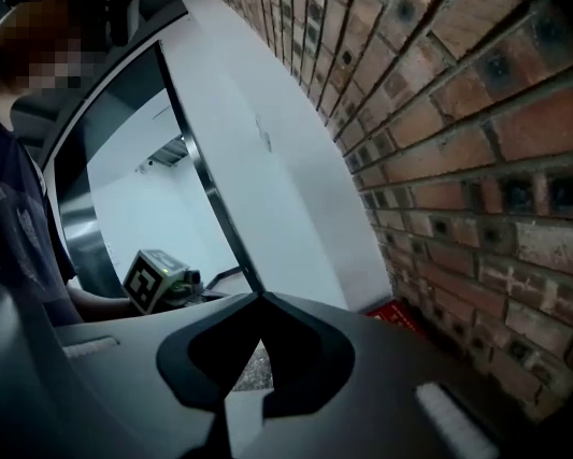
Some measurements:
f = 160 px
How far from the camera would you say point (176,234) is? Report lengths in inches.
118.3 inches, roughly.
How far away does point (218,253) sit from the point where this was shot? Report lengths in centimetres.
Point (218,253) sits about 385.3 centimetres away.
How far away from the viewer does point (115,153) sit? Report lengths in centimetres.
Around 133.2 centimetres.
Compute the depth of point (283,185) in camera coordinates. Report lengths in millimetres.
Point (283,185) sits about 692 millimetres away.
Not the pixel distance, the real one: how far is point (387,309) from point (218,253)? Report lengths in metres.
approx 3.939 metres
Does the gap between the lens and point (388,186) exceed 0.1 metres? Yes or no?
yes
